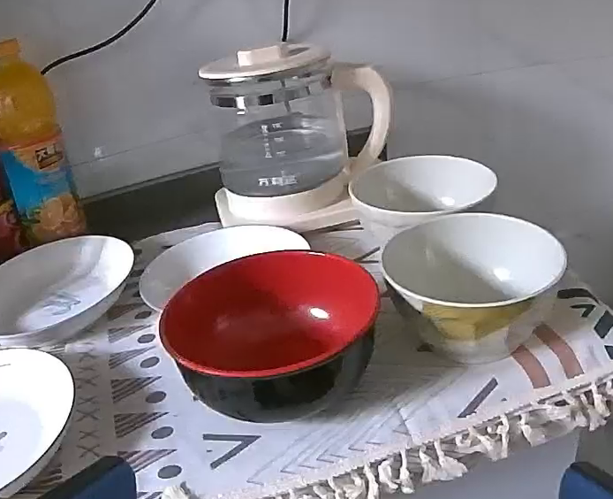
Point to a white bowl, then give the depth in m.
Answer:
(422, 190), 0.738 m

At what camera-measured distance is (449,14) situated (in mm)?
917

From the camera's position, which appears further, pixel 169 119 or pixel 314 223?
pixel 169 119

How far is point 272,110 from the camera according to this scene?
2.318 ft

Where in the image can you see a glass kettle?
[288, 134]

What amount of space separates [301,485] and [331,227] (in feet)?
1.23

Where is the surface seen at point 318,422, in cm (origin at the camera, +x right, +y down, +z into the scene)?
(0.9, 13.2, 49.2)

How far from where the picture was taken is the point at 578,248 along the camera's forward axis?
1193 millimetres

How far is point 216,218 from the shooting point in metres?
0.84

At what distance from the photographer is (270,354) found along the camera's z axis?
54.1 centimetres

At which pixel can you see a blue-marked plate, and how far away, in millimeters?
[49, 289], 737 millimeters

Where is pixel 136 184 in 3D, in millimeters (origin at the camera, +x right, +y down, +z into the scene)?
(-233, -91, 881)

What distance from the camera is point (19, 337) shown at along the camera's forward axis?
605mm

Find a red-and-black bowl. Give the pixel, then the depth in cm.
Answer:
[270, 333], 55.6 cm

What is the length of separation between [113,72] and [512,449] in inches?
25.66

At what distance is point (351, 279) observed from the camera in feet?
1.73

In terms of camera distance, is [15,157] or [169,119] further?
[169,119]

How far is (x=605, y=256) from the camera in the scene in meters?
1.22

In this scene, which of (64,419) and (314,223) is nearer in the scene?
(64,419)

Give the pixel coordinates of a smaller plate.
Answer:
(204, 263)

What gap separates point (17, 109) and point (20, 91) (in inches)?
0.82

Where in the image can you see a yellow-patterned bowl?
[473, 285]

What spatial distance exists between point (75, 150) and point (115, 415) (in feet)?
1.43
